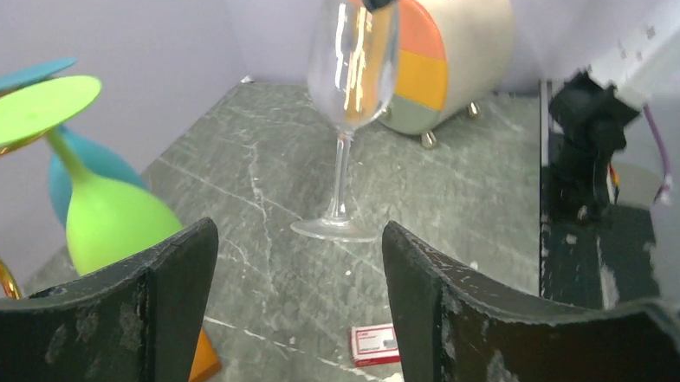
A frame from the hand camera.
How much farther forward along the gripper's pointing direction is the small red box at 372,339 than the fingertips?
A: 0.045 m
B: 0.071 m
C: 0.028 m
=> A
What's the lateral misalignment of the small red box at 372,339 relative to the jaws?
A: 0.070 m to the left
B: 0.070 m to the right
=> B
